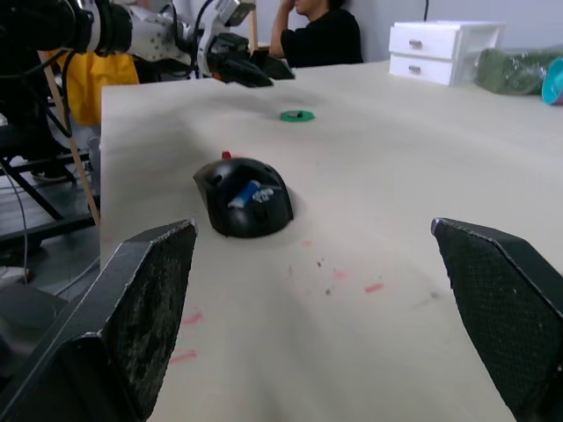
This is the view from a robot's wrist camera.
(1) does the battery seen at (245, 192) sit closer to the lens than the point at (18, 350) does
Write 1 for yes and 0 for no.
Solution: 1
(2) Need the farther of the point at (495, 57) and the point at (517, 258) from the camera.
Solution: The point at (495, 57).
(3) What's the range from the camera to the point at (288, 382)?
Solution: 139 millimeters.
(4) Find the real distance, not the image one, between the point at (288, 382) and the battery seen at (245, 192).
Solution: 129 millimeters.
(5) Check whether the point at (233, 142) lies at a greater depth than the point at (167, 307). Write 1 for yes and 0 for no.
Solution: 1
